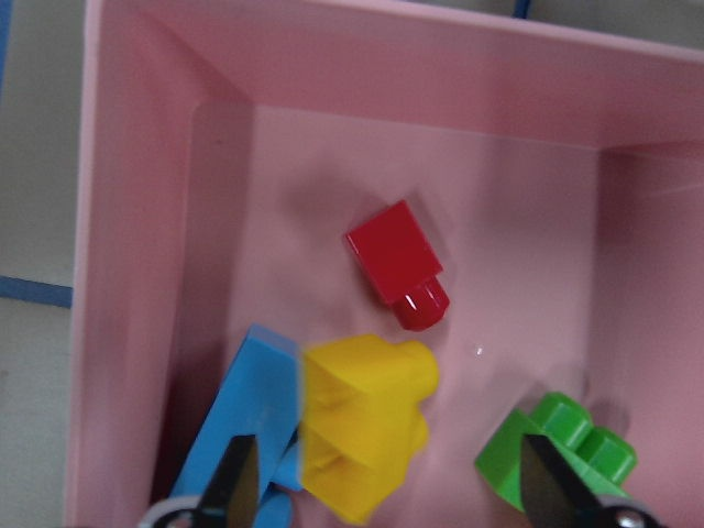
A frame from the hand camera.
Prompt: To tow the yellow block at (365, 384) farther from the green block at (597, 453), which way should the robot drag it, left or right?
Response: left

Prompt: Is the claim 'the green block at (597, 453) is not on the left side of the photo' correct?
Response: yes

